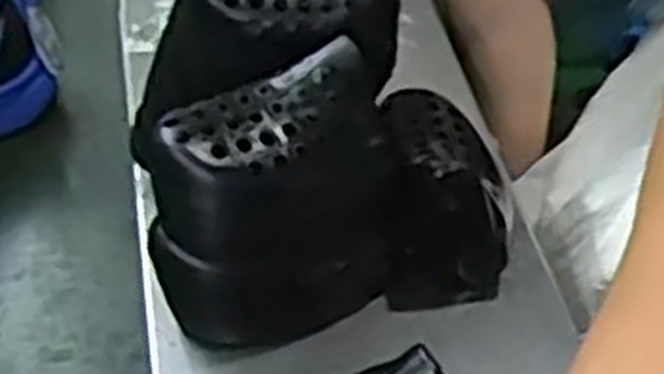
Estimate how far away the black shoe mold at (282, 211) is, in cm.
60.9
